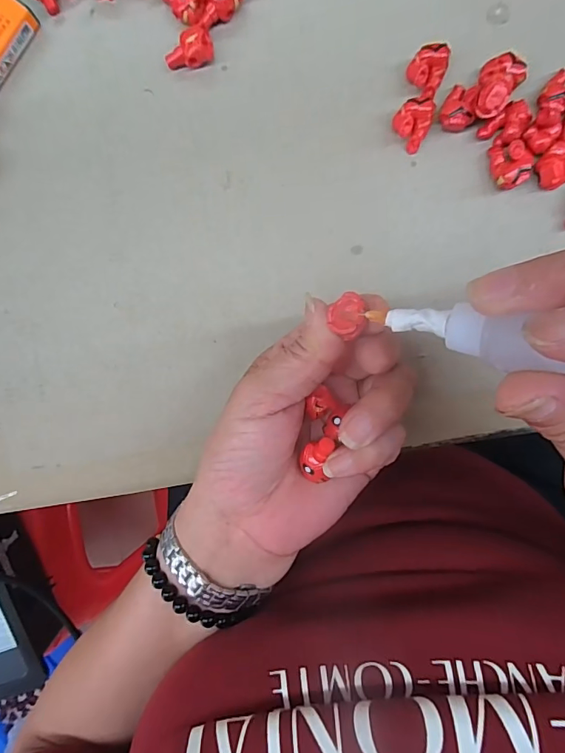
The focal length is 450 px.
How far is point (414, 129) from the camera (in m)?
0.226
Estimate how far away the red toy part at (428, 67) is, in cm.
22.9
